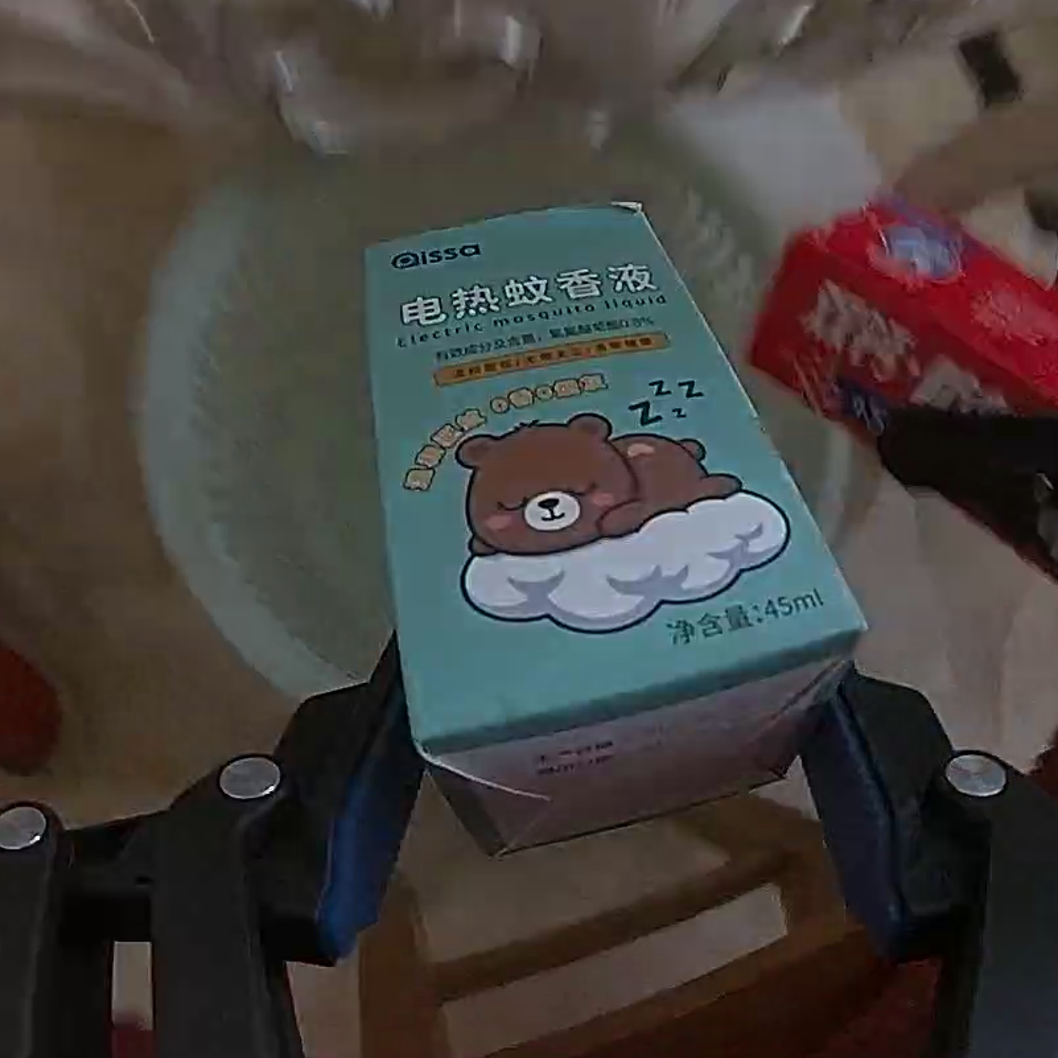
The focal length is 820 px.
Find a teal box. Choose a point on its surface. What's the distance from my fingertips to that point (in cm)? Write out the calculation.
Where the fingertips would meet: pixel (607, 642), depth ≈ 13.1 cm
Teal box: pixel (629, 618), depth ≈ 8.2 cm
Ahead = object depth − fingertip depth = 8.2 − 13.1 = -4.9 cm
Right of the fingertips ≈ 0.2 cm
Down from the fingertips ≈ -1.6 cm
Straight-line distance = √(ahead² + right² + down²) = √((-4.9)² + 0.2² + (-1.6)²) = 5.2 cm
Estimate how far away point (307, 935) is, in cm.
6.0
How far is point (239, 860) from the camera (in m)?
0.062
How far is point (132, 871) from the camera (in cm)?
6.4
